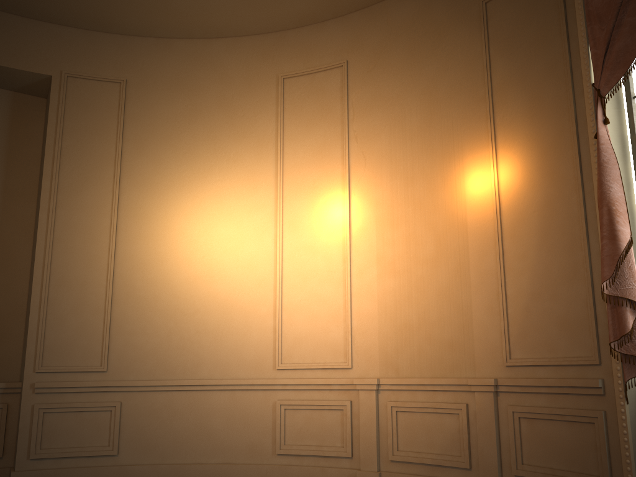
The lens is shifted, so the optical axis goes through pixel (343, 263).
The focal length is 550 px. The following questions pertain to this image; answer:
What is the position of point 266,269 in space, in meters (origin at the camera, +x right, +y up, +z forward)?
(-0.71, -0.05, 5.04)

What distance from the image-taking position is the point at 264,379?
4850 mm

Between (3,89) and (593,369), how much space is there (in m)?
5.81

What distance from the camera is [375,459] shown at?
432 centimetres

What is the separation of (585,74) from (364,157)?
194 centimetres

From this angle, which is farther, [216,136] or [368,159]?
[216,136]

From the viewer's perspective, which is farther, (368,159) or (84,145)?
(84,145)

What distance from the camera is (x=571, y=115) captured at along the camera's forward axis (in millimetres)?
3531

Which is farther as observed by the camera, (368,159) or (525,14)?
(368,159)

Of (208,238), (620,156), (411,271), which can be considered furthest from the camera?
(208,238)

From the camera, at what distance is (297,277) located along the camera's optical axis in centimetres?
494

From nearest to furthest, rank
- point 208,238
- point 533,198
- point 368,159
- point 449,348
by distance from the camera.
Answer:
1. point 533,198
2. point 449,348
3. point 368,159
4. point 208,238

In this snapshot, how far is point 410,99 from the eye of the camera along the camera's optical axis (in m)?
4.70

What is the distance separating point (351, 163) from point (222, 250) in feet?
4.74

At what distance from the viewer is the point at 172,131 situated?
537 cm

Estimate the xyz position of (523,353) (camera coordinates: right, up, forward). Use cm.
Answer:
(121, -60, 370)

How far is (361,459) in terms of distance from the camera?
4377 mm

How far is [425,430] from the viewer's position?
4.18m

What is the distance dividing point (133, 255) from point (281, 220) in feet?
4.63

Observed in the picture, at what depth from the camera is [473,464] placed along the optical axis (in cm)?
389

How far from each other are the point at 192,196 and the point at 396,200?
1985 mm

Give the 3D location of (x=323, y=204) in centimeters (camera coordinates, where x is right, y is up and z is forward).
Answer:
(-18, 54, 498)

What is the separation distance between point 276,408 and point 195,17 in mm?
3715
